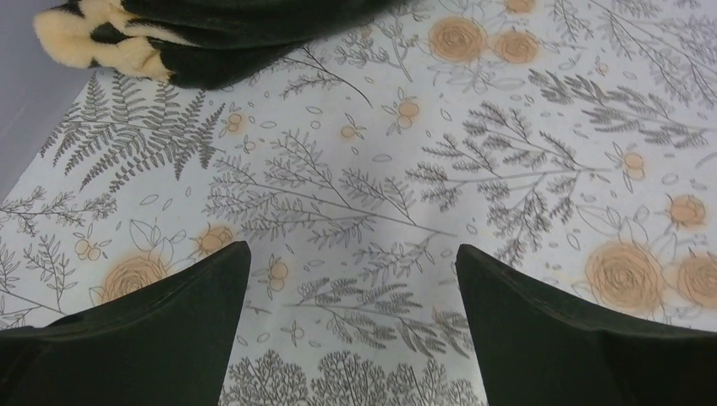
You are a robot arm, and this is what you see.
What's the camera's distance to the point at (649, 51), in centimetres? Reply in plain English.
The point at (649, 51) lies at roughly 23.8 centimetres from the camera.

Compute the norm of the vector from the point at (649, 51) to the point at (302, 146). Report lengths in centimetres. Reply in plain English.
As the crow flies, the point at (649, 51) to the point at (302, 146) is 23.8 centimetres.

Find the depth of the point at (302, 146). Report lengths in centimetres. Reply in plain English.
The point at (302, 146) is at a depth of 23.5 centimetres.

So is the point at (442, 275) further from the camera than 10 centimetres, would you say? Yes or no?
Yes.

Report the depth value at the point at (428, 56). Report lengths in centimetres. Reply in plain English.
The z-distance from the camera to the point at (428, 56) is 25.0 centimetres.

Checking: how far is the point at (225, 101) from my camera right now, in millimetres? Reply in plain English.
Along the camera's viewing axis, the point at (225, 101) is 251 millimetres out.

